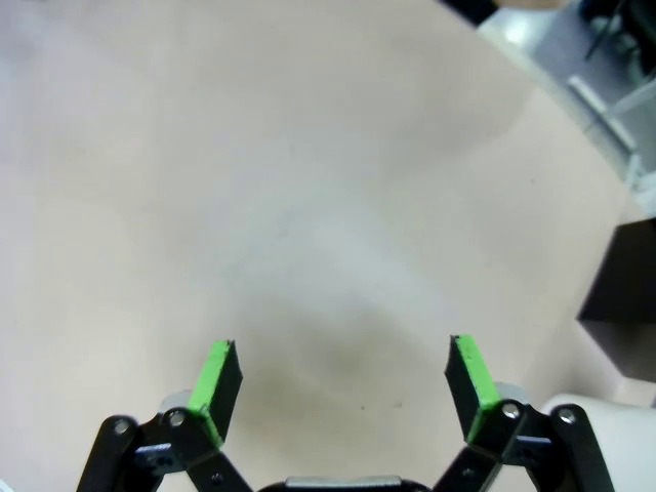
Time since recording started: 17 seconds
how about pixel (509, 370), is it farther than 10 cm from the camera
Format: JSON -> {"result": true}
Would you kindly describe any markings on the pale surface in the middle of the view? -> The pale surface is mostly plain, with a few tiny dark specks and some soft, cloudy shading.
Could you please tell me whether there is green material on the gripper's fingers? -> Yes, there is.
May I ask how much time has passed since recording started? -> 17 seconds
i need the depth for the black box located at (620, 297)
Give it in centimeters. Format: JSON -> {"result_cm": 24.4}
Let me check the distance from pixel (349, 393) to the black box located at (620, 297). Give it in centimeters. Format: JSON -> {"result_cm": 23.9}
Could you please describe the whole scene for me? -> A gripper with two open fingers is seen above a mostly empty, pale surface. A dark, boxy object sits at the right edge with a white object below it. Beyond the surface, a blurry part of the room shows in the upper right corner.
